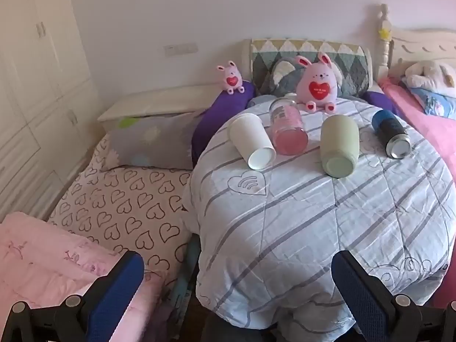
**Which side edge of the image, left or right, would the pale green cup seen at (340, 131) reach first if pushed sideways along the shortest route out?**
right

**When the white paper cup seen at (248, 135) is spotted before the pink rabbit plush seen at (317, 85) during a straight side-to-side glance across the photo, toward which side, left or right, is the glance moving?**
right

**Listing them right to left as the camera sees them, which should I name first, the white paper cup seen at (248, 135) or the pale green cup seen at (340, 131)?**
the pale green cup

